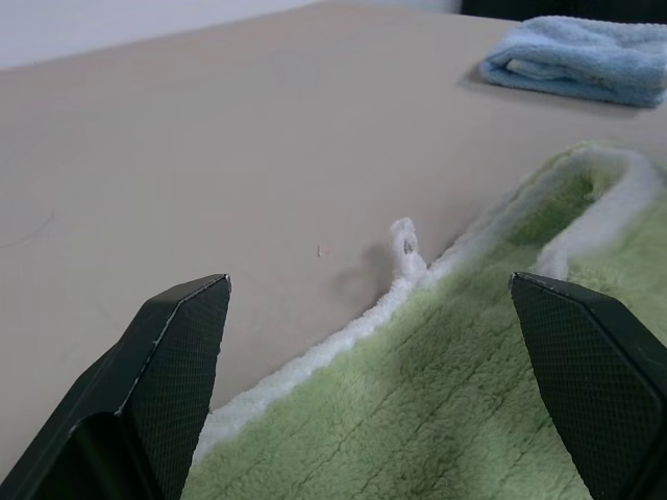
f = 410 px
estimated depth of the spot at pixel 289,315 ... 169 mm
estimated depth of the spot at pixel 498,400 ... 117 mm
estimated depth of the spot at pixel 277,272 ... 191 mm
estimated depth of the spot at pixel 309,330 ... 160 mm
